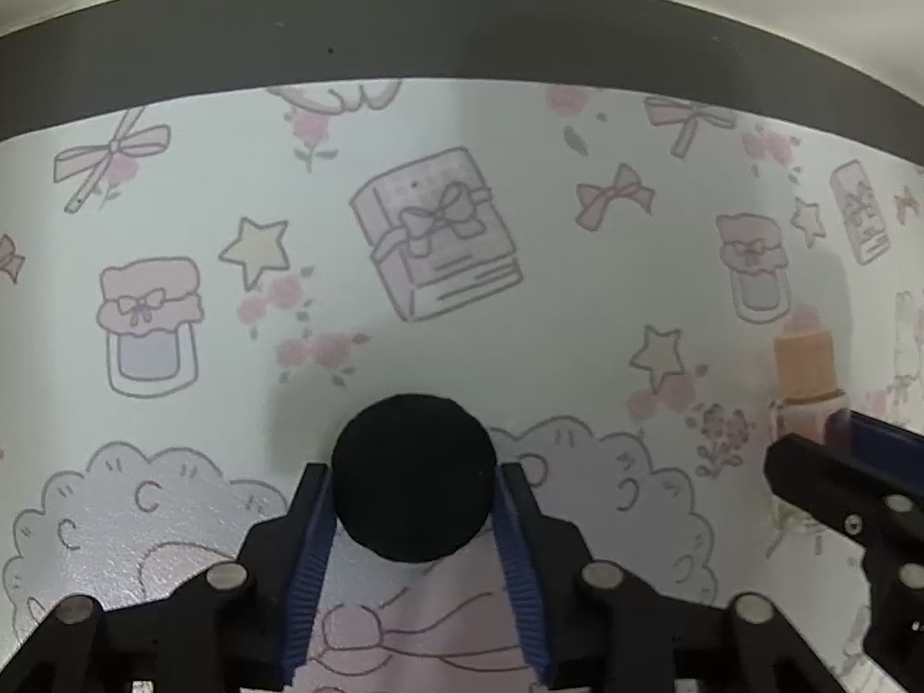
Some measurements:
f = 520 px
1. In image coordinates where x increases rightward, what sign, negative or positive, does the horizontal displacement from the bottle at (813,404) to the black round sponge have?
Negative
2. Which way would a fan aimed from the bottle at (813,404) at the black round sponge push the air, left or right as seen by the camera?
Left
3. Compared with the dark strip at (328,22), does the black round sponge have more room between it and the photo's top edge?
Yes
